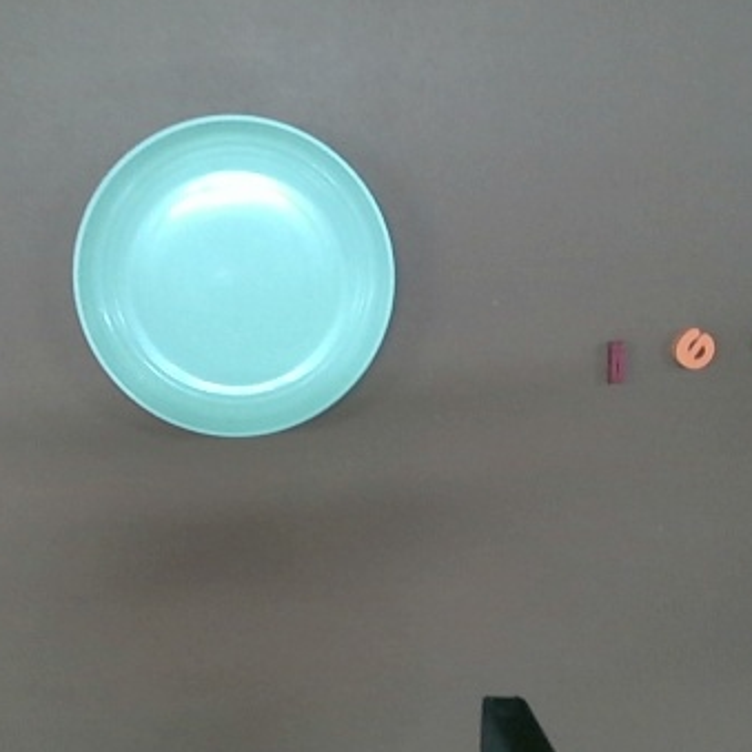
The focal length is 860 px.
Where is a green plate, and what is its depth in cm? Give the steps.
Position in the image: (231, 404)
Opposite edges: (74, 277), (395, 277)
Size in the image = 395 − 74 = 321 px
True size ≈ 19.8 cm
Depth = focal length × true size / size in the image = 860 × 19.8 / 321 = 53.0 cm
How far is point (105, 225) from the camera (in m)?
0.530
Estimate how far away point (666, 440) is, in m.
0.581
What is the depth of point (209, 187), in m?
0.538
